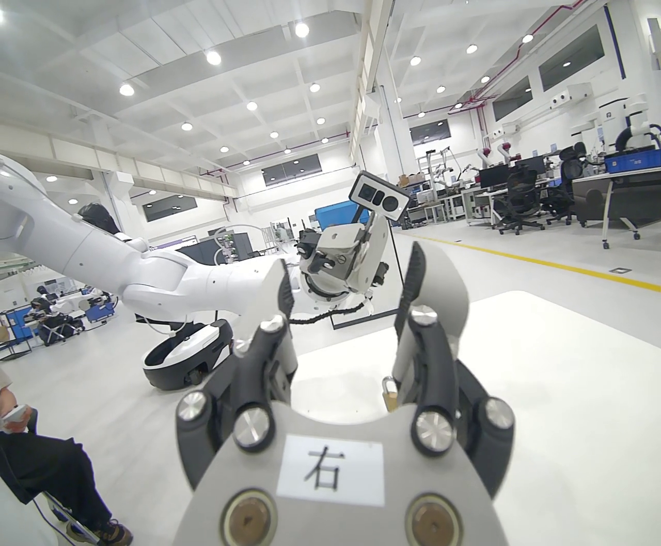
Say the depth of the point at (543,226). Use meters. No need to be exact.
approx. 3.47 m
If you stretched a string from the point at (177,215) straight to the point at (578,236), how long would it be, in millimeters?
approx. 8307 mm
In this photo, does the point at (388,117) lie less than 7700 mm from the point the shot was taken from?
yes
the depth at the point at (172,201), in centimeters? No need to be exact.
approx. 672 cm
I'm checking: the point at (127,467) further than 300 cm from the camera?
no
